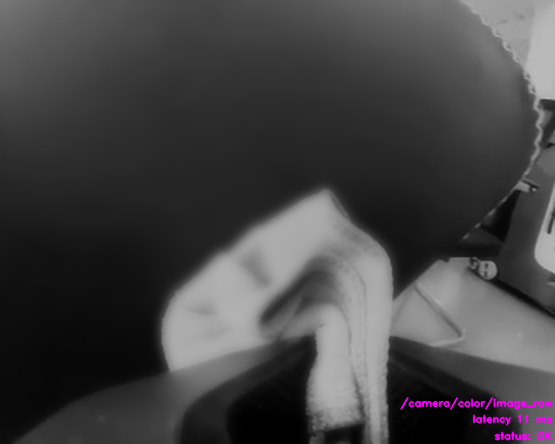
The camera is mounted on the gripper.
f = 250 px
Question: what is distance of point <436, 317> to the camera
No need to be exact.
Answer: approx. 94 centimetres

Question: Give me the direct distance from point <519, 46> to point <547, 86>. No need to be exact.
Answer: approx. 188 centimetres

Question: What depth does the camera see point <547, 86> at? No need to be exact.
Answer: approx. 118 centimetres

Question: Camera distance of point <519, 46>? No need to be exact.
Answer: approx. 203 centimetres

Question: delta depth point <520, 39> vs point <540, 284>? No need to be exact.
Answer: approx. 72 centimetres

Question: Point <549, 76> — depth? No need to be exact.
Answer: approx. 115 centimetres

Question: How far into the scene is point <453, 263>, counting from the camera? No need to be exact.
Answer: approx. 154 centimetres

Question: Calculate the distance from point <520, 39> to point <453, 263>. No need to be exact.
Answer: approx. 289 centimetres

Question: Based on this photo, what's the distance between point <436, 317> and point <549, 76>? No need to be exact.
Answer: approx. 221 centimetres

